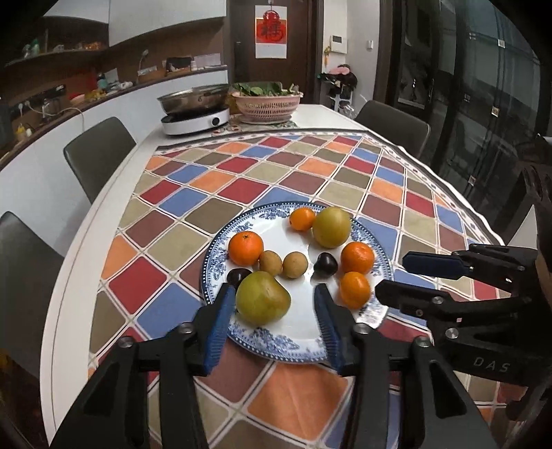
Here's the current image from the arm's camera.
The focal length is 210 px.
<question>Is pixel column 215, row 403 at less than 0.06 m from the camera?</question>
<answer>no</answer>
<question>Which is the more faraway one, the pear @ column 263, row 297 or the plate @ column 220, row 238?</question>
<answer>the plate</answer>
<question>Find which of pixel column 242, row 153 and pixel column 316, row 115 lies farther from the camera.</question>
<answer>Pixel column 316, row 115 sits farther back.</answer>
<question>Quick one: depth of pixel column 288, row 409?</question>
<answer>Roughly 0.135 m.</answer>
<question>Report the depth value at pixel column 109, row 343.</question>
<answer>Maybe 0.160 m.</answer>
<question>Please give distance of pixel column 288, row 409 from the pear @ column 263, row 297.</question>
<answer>Just about 0.104 m.</answer>
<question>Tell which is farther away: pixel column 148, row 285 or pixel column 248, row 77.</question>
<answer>pixel column 248, row 77</answer>
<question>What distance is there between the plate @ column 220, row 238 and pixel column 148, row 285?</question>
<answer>Just about 0.110 m.</answer>
